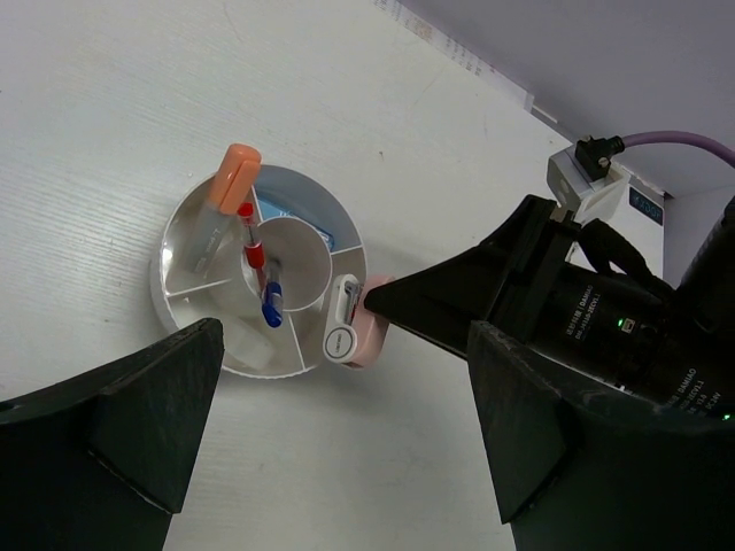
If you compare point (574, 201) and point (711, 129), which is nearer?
point (574, 201)

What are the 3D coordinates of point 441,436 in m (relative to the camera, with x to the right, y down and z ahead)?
(0.089, 0.169, 0.484)

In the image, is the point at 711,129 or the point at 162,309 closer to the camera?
the point at 162,309

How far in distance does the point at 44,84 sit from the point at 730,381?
46.9 centimetres

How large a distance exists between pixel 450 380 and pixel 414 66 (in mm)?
363

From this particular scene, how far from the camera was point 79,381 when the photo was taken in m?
0.093

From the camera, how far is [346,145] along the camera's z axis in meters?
0.461

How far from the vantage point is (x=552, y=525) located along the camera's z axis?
83 millimetres

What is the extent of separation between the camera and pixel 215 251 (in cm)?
31.3

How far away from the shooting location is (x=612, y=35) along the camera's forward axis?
527 millimetres

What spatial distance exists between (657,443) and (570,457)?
2.5cm

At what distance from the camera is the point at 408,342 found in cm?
47.5

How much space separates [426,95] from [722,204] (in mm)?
611

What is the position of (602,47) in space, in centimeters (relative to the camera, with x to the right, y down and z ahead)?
(29.8, -28.5, 54.6)

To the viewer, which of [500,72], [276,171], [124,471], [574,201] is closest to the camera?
[124,471]

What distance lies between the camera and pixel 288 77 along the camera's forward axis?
43.6cm

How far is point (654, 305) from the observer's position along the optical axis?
23.1 cm

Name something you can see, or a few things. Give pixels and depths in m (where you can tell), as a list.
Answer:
- printed strip (459,52): 0.574 m
- light-blue eraser (276,210)
- red pen (250,235): 0.254 m
- tan clip (365,335): 0.287 m
- blue pen (272,304): 0.258 m
- round white tub (172,247): 0.291 m
